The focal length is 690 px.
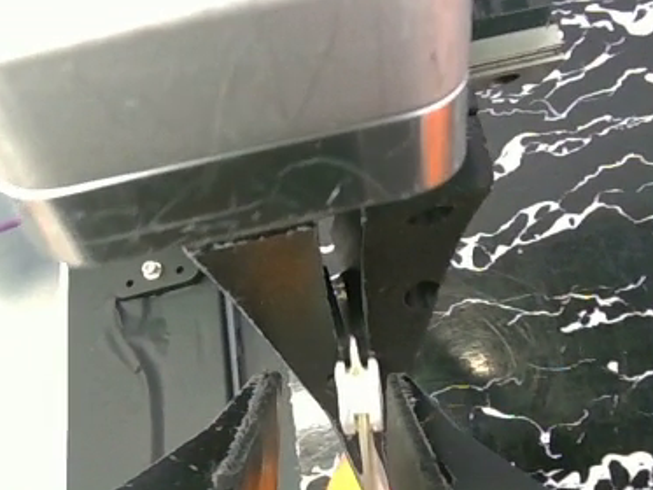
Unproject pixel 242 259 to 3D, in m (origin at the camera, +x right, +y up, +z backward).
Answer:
(-0.014, -0.003, -0.116)

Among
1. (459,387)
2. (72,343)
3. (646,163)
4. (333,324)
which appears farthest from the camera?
(72,343)

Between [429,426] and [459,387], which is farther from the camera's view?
[459,387]

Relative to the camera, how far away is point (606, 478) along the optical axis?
1.197 feet

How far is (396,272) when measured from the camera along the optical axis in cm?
13.4

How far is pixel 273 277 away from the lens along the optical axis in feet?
0.405

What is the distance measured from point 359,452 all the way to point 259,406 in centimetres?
6.1

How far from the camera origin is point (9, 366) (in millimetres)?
508

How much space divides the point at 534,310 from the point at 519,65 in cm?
32.5

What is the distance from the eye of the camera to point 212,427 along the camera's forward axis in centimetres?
10.6

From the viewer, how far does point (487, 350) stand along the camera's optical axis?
16.32 inches

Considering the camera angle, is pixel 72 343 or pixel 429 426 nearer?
pixel 429 426

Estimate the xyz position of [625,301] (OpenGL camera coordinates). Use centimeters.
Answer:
(17.9, -3.4, -40.4)

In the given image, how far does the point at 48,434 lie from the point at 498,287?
324mm

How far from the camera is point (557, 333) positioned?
407mm

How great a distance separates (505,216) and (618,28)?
16.4 cm

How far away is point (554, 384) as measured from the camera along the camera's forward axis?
0.395 metres

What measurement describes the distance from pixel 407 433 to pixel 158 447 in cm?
37.4

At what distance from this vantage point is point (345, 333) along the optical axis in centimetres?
15.3

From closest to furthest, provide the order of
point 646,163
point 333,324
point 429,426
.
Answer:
1. point 429,426
2. point 333,324
3. point 646,163

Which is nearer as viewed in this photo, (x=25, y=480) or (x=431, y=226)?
(x=431, y=226)

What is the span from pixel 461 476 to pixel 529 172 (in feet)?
1.307

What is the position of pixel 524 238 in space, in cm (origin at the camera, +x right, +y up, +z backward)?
(12.7, 0.4, -43.9)
